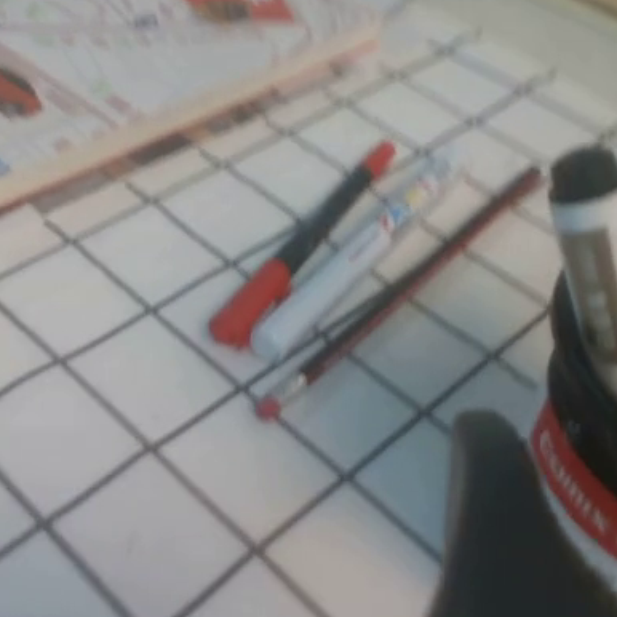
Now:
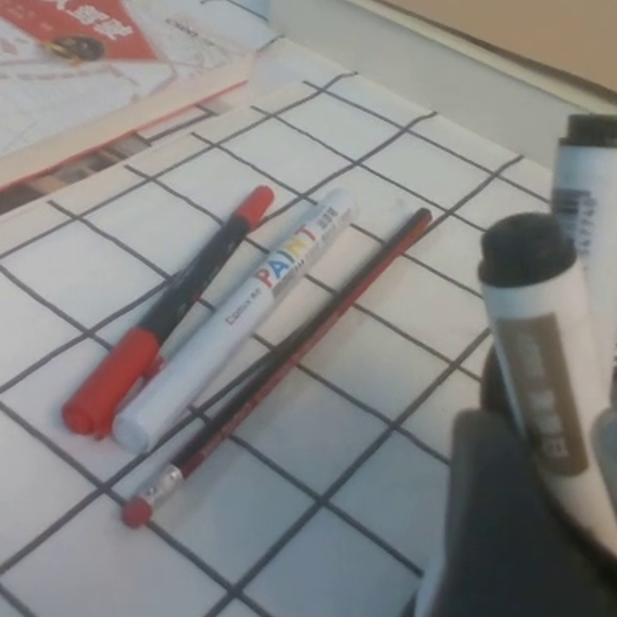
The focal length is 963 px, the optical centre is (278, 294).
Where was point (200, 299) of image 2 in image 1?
[327, 239]
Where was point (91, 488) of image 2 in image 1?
[232, 387]
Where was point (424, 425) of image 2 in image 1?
[519, 357]
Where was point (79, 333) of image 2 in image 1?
[223, 263]
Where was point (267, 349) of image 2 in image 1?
[383, 284]
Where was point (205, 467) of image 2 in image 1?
[326, 378]
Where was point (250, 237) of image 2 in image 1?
[372, 187]
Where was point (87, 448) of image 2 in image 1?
[229, 355]
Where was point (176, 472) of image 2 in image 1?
[301, 378]
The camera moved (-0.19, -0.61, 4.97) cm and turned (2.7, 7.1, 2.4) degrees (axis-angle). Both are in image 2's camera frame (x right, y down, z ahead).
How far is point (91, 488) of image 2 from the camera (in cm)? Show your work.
Match in image 1: (232, 387)
Lens distortion: small
Without the rotation = (232, 387) rotated by (-2.7, -7.1, -2.4) degrees = (115, 439)
Parallax in y = 439 − 488 = -49 px
Pixels from centre = 439 − 294 = 145 px
Depth = (focal length × move down − pixels from centre × move ahead) / parallax = (963 × (-0.61) − 145 × 4.97) / (-49) = (-587.43 − 720.65) / (-49) = -1308.08 / (-49) = 26.7 cm
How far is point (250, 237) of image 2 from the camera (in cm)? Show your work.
Match in image 1: (372, 187)
Lens distortion: small
Without the rotation = (372, 187) rotated by (-2.7, -7.1, -2.4) degrees = (249, 232)
Parallax in y = 232 − 237 = -5 px, too small to triangulate
Estimated depth ≈ 36.8 cm
